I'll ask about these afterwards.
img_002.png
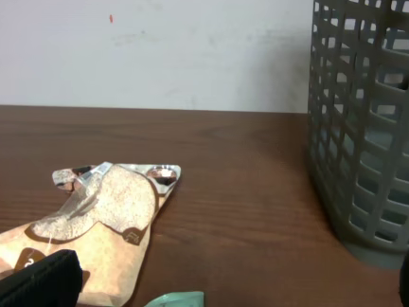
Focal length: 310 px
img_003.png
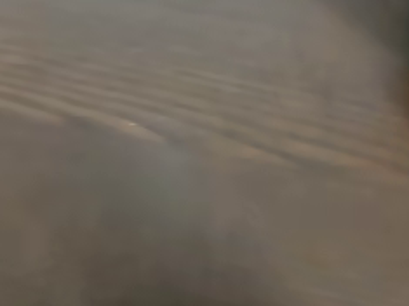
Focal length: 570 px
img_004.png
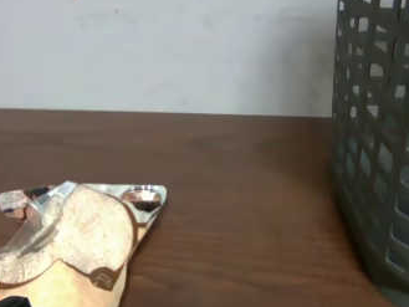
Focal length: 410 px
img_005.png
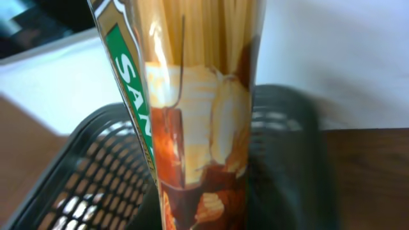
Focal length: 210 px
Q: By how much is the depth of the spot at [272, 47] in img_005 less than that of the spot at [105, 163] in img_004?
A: 99 mm
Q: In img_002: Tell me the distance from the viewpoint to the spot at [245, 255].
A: roughly 308 mm
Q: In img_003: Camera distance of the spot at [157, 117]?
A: roughly 344 mm
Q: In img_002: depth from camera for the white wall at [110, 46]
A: roughly 570 mm
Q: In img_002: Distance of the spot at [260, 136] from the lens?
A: roughly 525 mm
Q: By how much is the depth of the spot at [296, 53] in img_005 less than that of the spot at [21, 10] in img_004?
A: 177 mm
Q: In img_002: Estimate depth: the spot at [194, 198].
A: roughly 388 mm
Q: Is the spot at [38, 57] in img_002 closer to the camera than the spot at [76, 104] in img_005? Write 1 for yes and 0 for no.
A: 1
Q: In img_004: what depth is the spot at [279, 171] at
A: roughly 477 mm
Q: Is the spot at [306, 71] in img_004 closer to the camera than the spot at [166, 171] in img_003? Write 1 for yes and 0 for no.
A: 0
